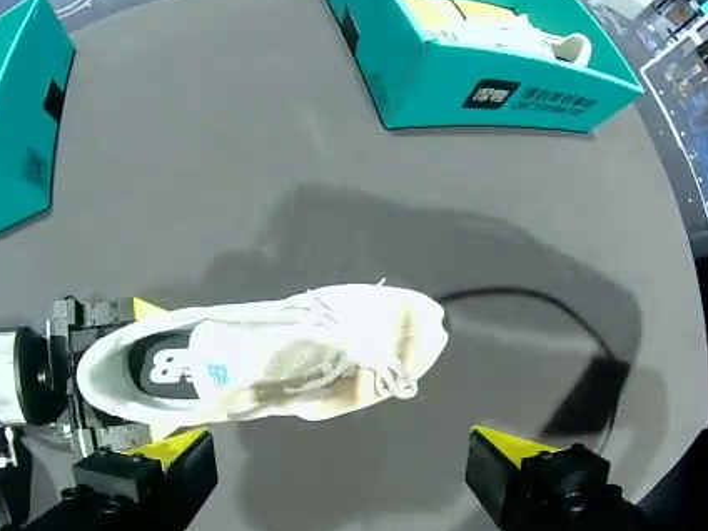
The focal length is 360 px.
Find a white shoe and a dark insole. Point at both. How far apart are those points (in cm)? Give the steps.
White shoe: pixel (324, 353), depth ~ 24.3 cm
Dark insole: pixel (157, 361), depth ~ 25.7 cm
Difference in the image plane ~ 13.7 cm
Depth difference = 25.7 - 24.3 = 1.4 cm
Distance = sqrt(difference in the image plane**2 + depth difference**2) = sqrt(13.7**2 + 1.4**2) = 13.8 cm
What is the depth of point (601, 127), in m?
0.429
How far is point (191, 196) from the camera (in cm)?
32.0
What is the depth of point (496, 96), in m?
0.308
